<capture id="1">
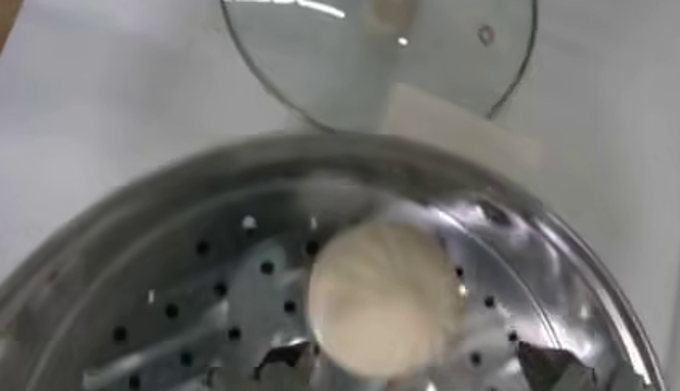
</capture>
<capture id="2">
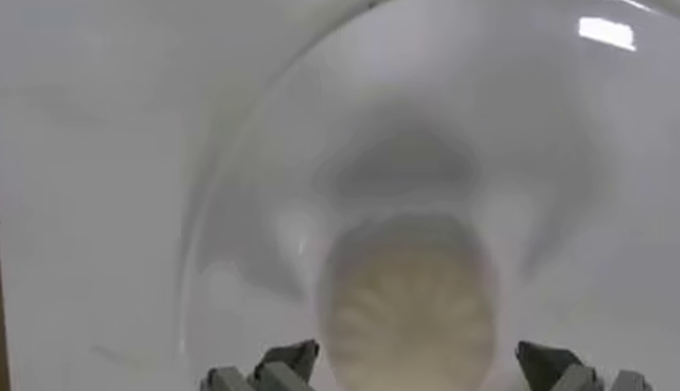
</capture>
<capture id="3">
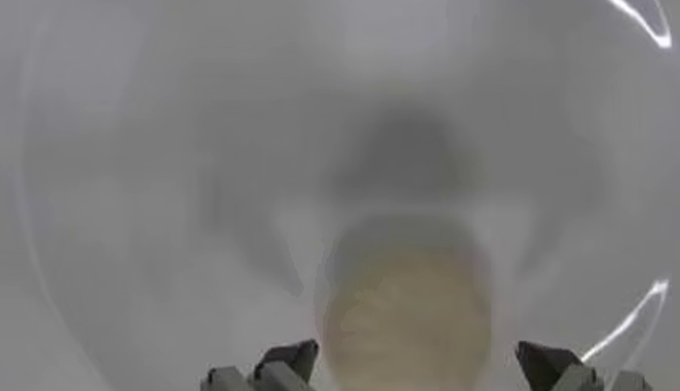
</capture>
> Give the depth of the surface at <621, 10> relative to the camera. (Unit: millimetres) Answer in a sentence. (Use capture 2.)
The camera sees the surface at <621, 10> at a depth of 251 mm.
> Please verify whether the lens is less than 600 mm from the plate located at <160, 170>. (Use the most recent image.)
yes
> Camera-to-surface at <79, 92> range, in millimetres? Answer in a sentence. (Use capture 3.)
The surface at <79, 92> sits 257 mm from the camera.
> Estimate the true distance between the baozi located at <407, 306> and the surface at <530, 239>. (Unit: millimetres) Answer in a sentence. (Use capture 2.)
A straight line from the baozi located at <407, 306> to the surface at <530, 239> would be 70 mm long.
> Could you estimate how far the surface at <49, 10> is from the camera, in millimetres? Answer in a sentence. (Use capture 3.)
The distance from the camera to the surface at <49, 10> is 263 mm.
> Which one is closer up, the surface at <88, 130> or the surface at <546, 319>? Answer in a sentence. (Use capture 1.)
Weighing the surface at <88, 130> against the surface at <546, 319> for camera distance, the nearer is the surface at <546, 319>.
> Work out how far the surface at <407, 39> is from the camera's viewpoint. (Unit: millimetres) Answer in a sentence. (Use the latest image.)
From the lens, the surface at <407, 39> is about 268 mm away.
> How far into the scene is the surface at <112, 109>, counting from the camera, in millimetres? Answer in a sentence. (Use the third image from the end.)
The camera depth at the surface at <112, 109> is 428 mm.
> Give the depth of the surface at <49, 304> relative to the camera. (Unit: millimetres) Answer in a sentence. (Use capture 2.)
From the lens, the surface at <49, 304> is about 267 mm away.
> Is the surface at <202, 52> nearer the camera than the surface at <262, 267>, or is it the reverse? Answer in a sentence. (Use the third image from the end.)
Depth-wise, of the surface at <202, 52> and the surface at <262, 267>, the nearer is the surface at <262, 267>.
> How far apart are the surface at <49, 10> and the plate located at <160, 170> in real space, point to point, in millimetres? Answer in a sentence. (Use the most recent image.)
A straight line from the surface at <49, 10> to the plate located at <160, 170> would be 88 mm long.
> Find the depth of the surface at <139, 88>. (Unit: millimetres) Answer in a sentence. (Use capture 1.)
The distance from the camera to the surface at <139, 88> comes out to 433 mm.
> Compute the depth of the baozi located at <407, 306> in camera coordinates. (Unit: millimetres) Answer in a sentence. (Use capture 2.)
The image puts the baozi located at <407, 306> at a depth of 257 mm.
